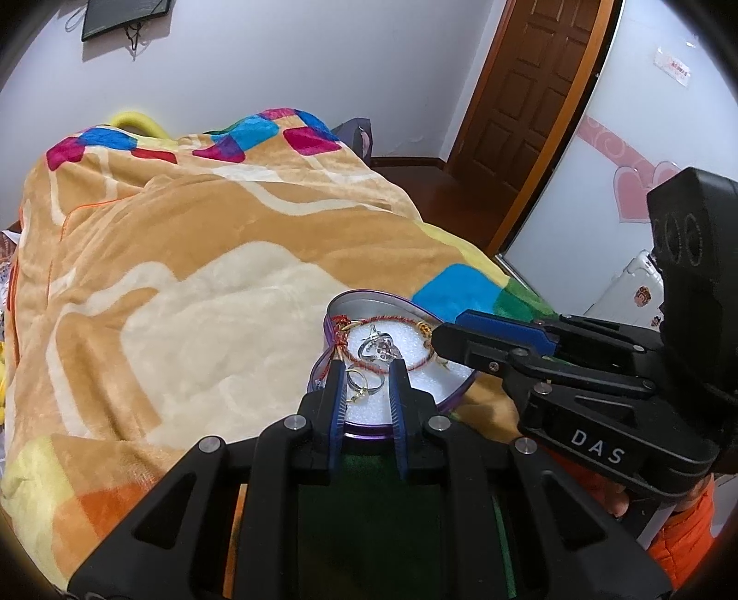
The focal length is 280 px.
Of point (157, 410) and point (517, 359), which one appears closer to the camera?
point (517, 359)

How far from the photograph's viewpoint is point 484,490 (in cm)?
5.1

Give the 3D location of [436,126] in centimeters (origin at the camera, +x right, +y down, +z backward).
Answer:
(49.6, -126.2, -178.0)

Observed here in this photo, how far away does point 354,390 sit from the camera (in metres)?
0.15

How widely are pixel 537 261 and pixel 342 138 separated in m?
1.10

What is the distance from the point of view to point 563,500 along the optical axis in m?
0.04

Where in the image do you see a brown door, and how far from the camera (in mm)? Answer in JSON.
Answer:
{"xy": [521, 105], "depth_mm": 1305}

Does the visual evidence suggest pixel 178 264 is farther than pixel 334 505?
Yes

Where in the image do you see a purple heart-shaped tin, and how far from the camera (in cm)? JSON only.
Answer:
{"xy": [369, 302], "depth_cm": 19.0}

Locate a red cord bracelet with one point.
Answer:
(369, 362)

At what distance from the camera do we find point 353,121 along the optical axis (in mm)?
1256

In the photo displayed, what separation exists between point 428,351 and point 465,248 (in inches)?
6.92

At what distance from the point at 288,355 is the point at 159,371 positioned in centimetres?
9.2

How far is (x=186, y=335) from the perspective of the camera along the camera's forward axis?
168 mm

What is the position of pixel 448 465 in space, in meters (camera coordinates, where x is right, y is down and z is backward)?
(0.021, 0.044, -0.062)

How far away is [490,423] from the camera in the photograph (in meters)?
0.16

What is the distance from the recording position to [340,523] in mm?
112

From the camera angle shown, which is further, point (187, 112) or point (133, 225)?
point (187, 112)

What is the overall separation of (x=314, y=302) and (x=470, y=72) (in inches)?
85.88

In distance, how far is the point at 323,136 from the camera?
1.934 feet
